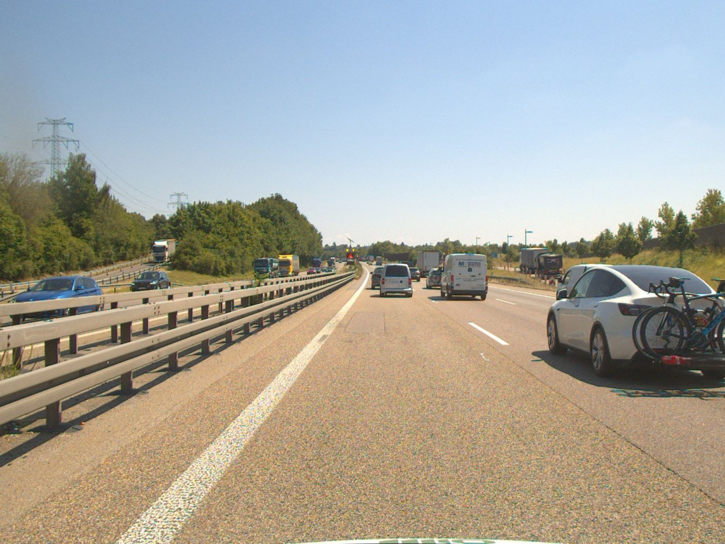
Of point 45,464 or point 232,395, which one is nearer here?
point 45,464

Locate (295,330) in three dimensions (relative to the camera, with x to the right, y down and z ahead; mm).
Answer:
(-1681, 1398, 18400)

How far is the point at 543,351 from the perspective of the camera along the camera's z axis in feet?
45.6

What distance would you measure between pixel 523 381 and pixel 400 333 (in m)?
7.55

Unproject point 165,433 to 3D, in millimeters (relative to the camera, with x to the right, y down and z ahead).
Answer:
(-1844, 1442, 6968)

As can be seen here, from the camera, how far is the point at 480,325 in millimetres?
20562

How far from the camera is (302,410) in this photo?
26.5 ft

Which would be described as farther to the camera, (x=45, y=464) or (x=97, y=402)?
(x=97, y=402)

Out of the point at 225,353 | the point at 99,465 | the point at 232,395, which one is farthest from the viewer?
the point at 225,353

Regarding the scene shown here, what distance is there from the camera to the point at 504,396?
894 cm

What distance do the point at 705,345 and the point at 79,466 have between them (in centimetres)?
722

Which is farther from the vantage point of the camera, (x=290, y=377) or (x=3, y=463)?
(x=290, y=377)

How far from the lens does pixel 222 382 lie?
10008 millimetres

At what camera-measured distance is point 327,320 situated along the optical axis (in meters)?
21.9

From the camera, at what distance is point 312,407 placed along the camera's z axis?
8.17m

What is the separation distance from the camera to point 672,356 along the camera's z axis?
28.9 feet

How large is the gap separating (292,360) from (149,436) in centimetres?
559

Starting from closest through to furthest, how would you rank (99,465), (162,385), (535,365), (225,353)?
(99,465) < (162,385) < (535,365) < (225,353)

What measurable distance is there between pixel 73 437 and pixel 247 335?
9.93 metres

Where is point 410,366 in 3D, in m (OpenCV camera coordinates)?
(0.77, 1.44, 11.64)

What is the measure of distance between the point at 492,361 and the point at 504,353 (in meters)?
1.23

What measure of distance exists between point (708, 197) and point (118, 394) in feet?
243

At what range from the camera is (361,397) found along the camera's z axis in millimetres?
8882
